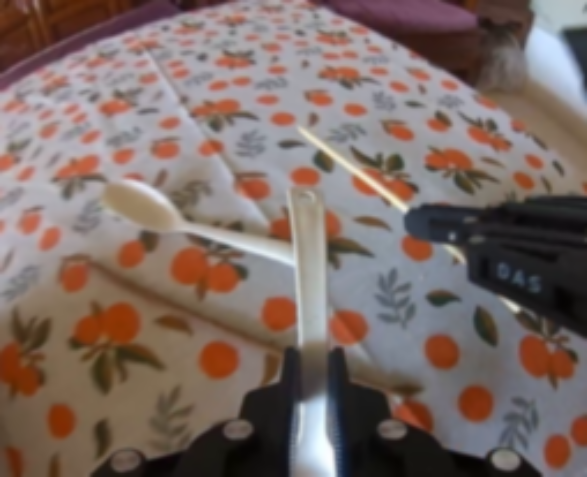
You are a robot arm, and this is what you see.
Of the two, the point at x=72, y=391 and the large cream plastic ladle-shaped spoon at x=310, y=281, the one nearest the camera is the large cream plastic ladle-shaped spoon at x=310, y=281.
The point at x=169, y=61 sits 397mm from the camera.
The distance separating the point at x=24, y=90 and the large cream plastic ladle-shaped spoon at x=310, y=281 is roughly 556mm.
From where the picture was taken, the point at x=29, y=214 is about 246mm away.
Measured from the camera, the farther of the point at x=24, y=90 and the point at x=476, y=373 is the point at x=24, y=90.
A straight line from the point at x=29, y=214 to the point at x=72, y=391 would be 164mm long.
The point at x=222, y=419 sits 159mm from the camera.
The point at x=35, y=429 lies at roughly 147mm from the camera.
